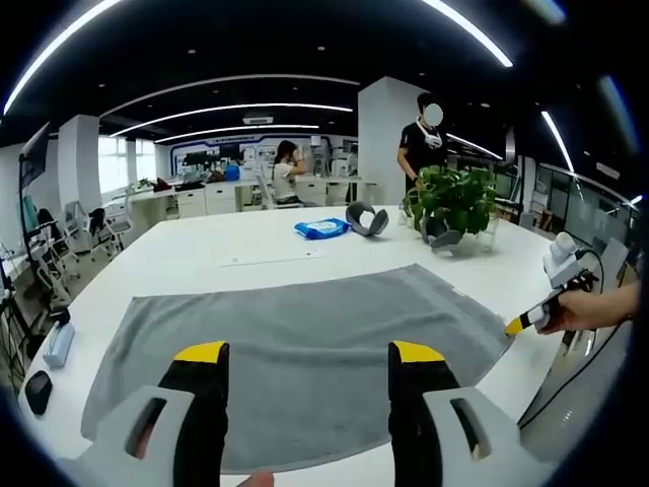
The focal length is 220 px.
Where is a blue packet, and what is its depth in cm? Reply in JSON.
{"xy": [332, 227], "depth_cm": 74.8}
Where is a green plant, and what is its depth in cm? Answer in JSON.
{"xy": [458, 198], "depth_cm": 58.7}
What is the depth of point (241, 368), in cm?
24.2
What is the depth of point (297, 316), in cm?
35.4
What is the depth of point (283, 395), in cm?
20.9
